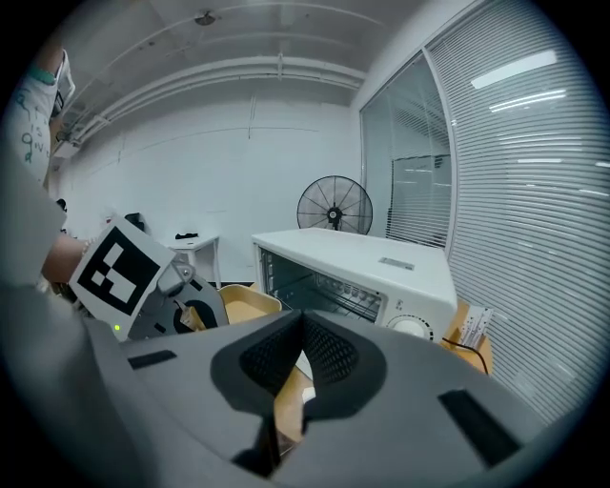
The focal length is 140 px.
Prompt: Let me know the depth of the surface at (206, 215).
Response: Roughly 163 centimetres from the viewpoint.

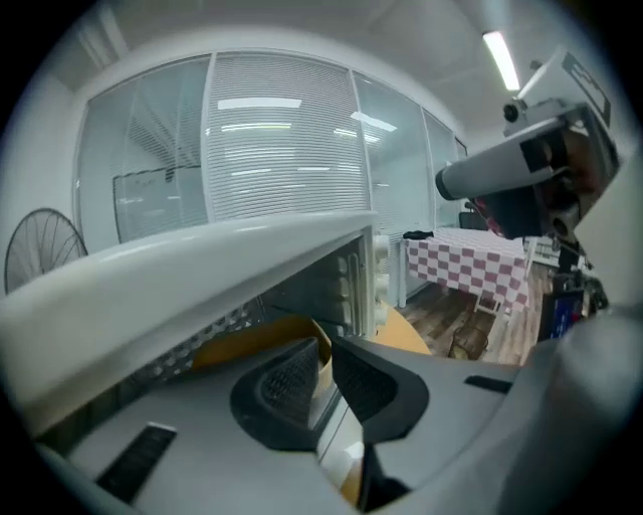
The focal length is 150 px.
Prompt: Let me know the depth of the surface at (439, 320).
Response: Roughly 134 centimetres from the viewpoint.

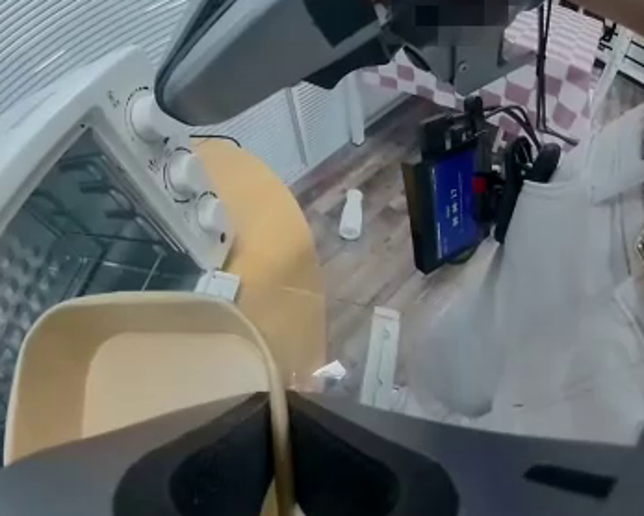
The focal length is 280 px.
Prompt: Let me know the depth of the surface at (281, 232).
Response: Roughly 39 centimetres from the viewpoint.

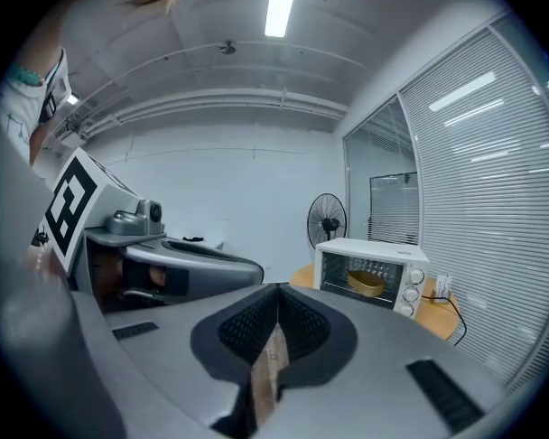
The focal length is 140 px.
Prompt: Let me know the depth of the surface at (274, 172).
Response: Roughly 200 centimetres from the viewpoint.

